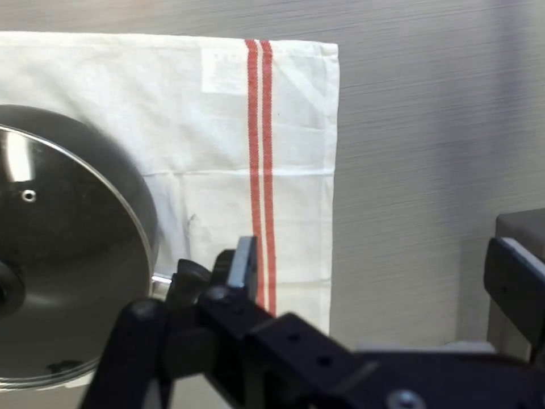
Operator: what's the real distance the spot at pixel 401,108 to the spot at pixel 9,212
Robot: approx. 36.4 cm
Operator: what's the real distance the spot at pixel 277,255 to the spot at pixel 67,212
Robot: approx. 23.7 cm
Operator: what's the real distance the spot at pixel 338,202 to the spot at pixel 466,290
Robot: approx. 22.1 cm
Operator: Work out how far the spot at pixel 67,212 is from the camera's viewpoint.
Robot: approx. 32.4 cm
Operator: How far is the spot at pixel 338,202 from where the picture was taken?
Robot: approx. 46.9 cm
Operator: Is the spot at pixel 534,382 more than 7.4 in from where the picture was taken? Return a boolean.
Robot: false
